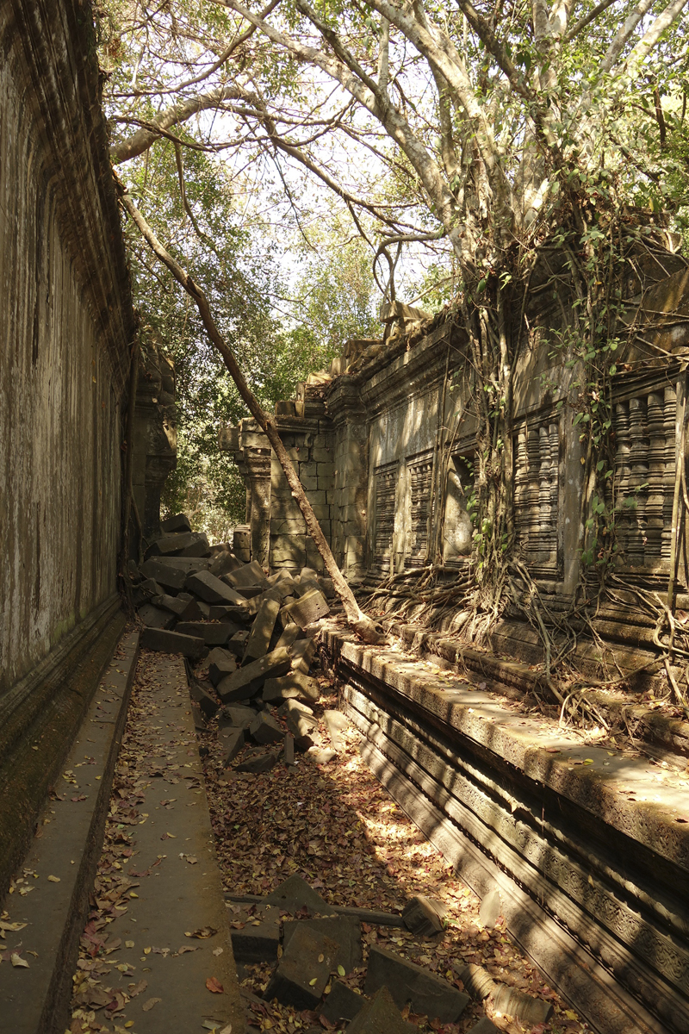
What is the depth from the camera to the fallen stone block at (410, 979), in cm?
257.0
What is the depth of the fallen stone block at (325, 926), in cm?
279.3
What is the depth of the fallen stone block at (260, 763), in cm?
517.2
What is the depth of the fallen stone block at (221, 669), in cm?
672.9
